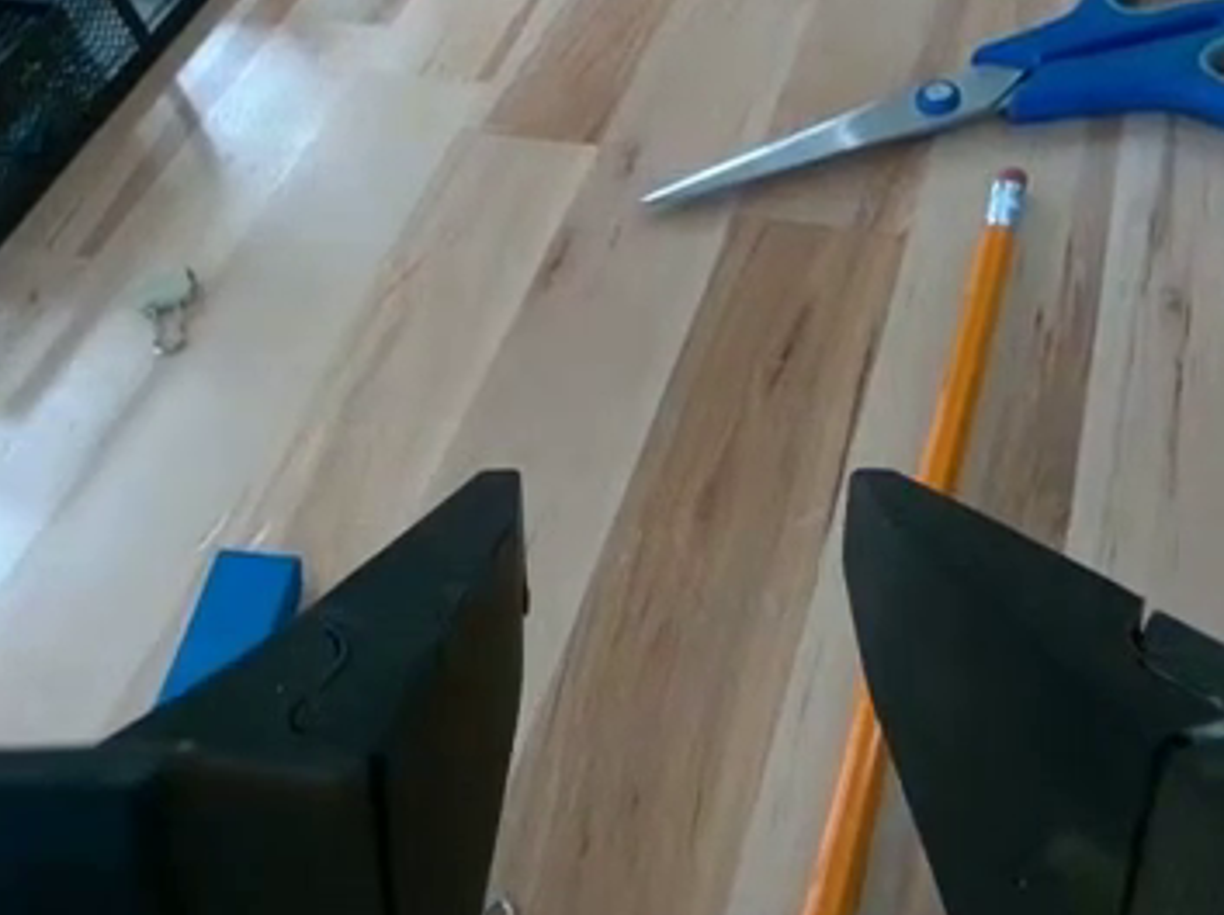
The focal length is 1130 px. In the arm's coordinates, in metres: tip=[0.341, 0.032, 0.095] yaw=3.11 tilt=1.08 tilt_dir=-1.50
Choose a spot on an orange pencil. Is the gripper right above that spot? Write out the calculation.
Orange pencil: pixel (840, 875)
Going straight down, the gripper lands at: (790, 858)
Error right in the image ≈ 0.008 m
Error up in the image ≈ -0.004 m
Image right, in the arm's axes = (cos(yaw), sin(yaw)) = (cos(3.11), sin(3.11)) = (-1.000, 0.032)
Image up, in the arm's axes = (-sin(yaw), cos(yaw)) = (-0.032, -1.000)
Move = error right × image right + error up × image up = 0.008 × (-1.000, 0.032) + (-0.004) × (-0.032, -1.000) = (-0.008, 0.004) m
New position = tip + move = (0.341, 0.032) + (-0.008, 0.004) = (0.333, 0.036) m
Distance to move = √((-0.008)² + 0.004²) = 0.009 m
Lined up (within 0.02 m)? 0.009 < 0.02, so yes
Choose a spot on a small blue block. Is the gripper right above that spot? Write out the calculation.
Small blue block: pixel (254, 584)
Going straight down, the gripper lands at: (790, 858)
Error right in the image ≈ -0.109 m
Error up in the image ≈ 0.061 m
Image right, in the arm's axes = (cos(yaw), sin(yaw)) = (cos(3.11), sin(3.11)) = (-1.000, 0.032)
Image up, in the arm's axes = (-sin(yaw), cos(yaw)) = (-0.032, -1.000)
Move = error right × image right + error up × image up = -0.109 × (-1.000, 0.032) + 0.061 × (-0.032, -1.000) = (0.107, -0.064) m
New position = tip + move = (0.341, 0.032) + (0.107, -0.064) = (0.448, -0.032) m
Distance to move = √(0.107² + (-0.064)²) = 0.125 m
Lined up (within 0.02 m)? 0.125 ≥ 0.02, so no
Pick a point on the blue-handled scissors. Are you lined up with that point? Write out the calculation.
Blue-handled scissors: pixel (1125, 57)
Going straight down, the gripper lands at: (790, 858)
Error right in the image ≈ 0.103 m
Error up in the image ≈ 0.177 m
Image right, in the arm's axes = (cos(yaw), sin(yaw)) = (cos(3.11), sin(3.11)) = (-1.000, 0.032)
Image up, in the arm's axes = (-sin(yaw), cos(yaw)) = (-0.032, -1.000)
Move = error right × image right + error up × image up = 0.103 × (-1.000, 0.032) + 0.177 × (-0.032, -1.000) = (-0.109, -0.174) m
New position = tip + move = (0.341, 0.032) + (-0.109, -0.174) = (0.232, -0.142) m
Distance to move = √((-0.109)² + (-0.174)²) = 0.205 m
Lined up (within 0.02 m)? 0.205 ≥ 0.02, so no
